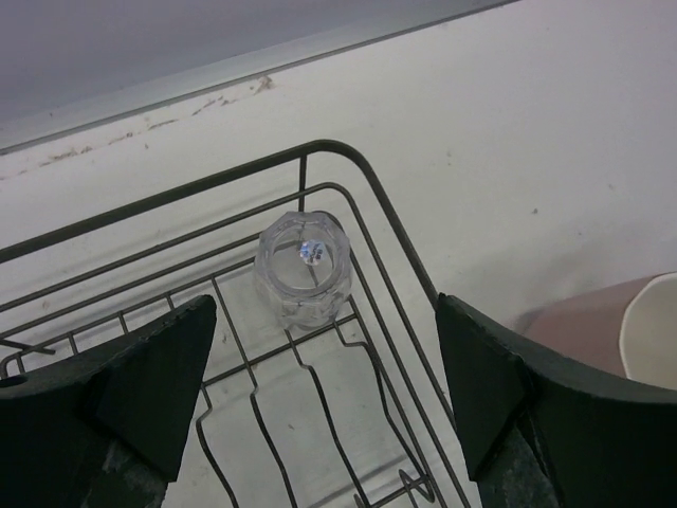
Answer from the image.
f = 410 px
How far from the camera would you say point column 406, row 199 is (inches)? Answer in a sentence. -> Point column 406, row 199 lies at roughly 12.7 in from the camera.
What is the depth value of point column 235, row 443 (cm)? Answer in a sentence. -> From where the picture was taken, point column 235, row 443 is about 26.6 cm away.
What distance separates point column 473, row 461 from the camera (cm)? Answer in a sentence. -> The camera is separated from point column 473, row 461 by 10.6 cm.
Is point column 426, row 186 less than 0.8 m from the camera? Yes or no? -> Yes.
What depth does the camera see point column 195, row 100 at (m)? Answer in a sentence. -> Measured from the camera, point column 195, row 100 is 0.322 m away.
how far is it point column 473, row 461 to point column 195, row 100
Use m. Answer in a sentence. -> The straight-line distance between point column 473, row 461 and point column 195, row 100 is 0.317 m.
